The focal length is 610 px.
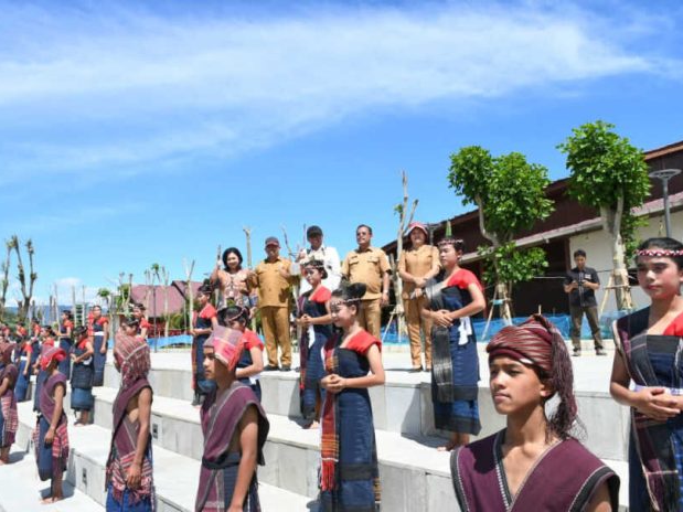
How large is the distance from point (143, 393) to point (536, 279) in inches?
778

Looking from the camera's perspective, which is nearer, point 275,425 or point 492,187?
point 275,425

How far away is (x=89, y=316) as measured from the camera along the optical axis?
42.1 feet

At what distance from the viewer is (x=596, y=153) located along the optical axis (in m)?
15.3

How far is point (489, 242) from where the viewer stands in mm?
23551

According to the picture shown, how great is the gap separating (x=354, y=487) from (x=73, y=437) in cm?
657

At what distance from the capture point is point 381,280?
7185mm

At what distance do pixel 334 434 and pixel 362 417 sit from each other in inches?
8.2

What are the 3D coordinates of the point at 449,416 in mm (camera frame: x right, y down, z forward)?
(833, 1238, 4752)

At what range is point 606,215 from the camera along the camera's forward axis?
1583 centimetres

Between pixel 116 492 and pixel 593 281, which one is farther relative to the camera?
pixel 593 281

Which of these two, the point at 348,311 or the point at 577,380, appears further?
the point at 577,380

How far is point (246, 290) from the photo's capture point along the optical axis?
7.84 meters

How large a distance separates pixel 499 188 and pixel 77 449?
14.1 meters

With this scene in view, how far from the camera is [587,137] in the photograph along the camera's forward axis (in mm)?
15388

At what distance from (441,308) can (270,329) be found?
341 centimetres

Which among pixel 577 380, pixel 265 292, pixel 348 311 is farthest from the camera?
pixel 265 292

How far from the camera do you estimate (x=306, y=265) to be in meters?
6.11

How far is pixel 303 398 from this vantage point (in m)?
6.16

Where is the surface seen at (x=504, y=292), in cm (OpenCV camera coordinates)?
(445, 101, 1686)

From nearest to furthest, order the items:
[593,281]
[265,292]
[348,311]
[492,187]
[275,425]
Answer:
1. [348,311]
2. [275,425]
3. [265,292]
4. [593,281]
5. [492,187]

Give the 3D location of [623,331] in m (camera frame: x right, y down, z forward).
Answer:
(1.19, 0.32, 2.62)

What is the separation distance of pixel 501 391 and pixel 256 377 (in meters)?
4.42
